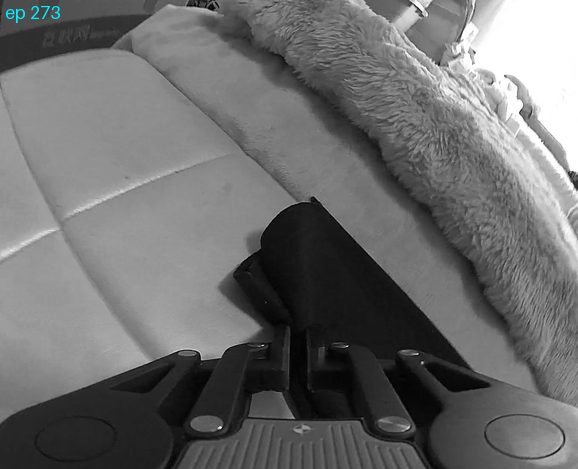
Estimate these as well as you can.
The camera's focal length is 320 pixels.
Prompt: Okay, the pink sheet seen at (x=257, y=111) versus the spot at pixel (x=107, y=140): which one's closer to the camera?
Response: spot at pixel (x=107, y=140)

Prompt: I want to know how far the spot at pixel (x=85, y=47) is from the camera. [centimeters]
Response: 69.0

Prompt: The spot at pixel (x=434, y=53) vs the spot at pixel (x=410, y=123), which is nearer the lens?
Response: spot at pixel (x=410, y=123)

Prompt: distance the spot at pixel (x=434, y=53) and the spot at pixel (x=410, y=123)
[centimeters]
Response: 178.4

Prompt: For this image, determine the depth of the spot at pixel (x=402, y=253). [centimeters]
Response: 24.8

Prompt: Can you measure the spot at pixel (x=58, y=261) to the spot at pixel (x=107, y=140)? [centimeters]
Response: 10.0

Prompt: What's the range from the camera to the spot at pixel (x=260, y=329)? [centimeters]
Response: 16.3

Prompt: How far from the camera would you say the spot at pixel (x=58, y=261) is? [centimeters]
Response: 13.0

